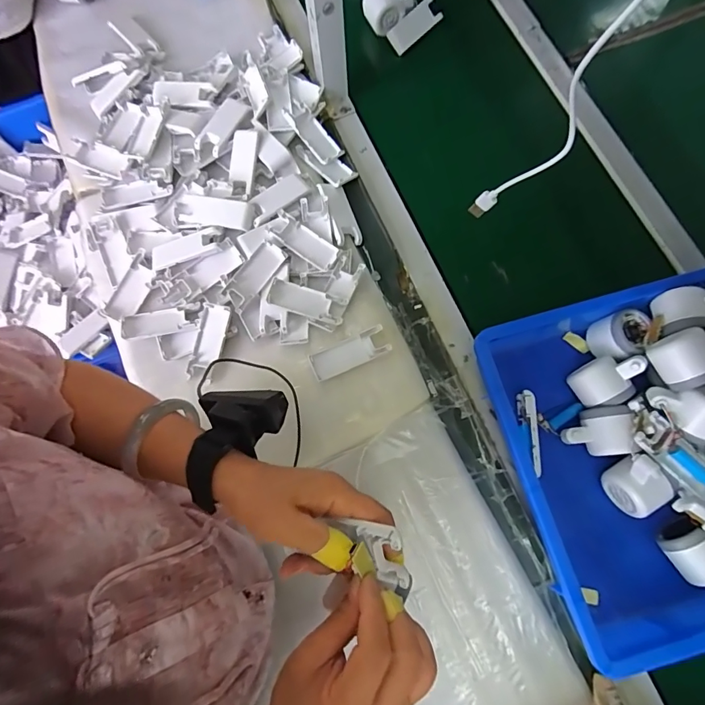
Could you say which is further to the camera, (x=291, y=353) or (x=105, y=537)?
(x=291, y=353)

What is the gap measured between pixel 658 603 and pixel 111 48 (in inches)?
42.23

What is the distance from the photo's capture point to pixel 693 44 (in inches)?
28.76

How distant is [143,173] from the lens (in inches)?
23.63

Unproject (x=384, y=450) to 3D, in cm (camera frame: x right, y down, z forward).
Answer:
(4.0, 12.3, 53.8)

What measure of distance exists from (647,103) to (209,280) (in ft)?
2.67

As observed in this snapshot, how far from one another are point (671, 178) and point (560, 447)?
0.57m

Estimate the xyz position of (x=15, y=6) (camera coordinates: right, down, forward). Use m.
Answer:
(-0.547, -0.561, 0.696)

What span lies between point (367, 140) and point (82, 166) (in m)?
0.42

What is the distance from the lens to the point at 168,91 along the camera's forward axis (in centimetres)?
63.7

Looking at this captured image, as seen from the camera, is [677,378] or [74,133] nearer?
[677,378]

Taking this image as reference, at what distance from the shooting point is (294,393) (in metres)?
0.55

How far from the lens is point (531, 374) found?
55.9cm

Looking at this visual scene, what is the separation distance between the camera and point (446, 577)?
505 millimetres

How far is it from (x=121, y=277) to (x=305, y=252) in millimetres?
256

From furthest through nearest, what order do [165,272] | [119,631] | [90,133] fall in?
[90,133] → [165,272] → [119,631]

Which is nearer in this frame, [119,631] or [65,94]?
[119,631]

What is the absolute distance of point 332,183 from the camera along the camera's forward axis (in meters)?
0.62

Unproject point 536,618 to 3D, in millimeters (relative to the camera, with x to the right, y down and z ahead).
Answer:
(207, 299, 481)

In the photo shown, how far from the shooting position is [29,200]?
2.464ft

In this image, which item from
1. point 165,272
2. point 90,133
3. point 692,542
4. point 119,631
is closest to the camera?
point 119,631

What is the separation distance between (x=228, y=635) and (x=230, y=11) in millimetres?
906

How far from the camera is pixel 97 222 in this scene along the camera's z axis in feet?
1.98
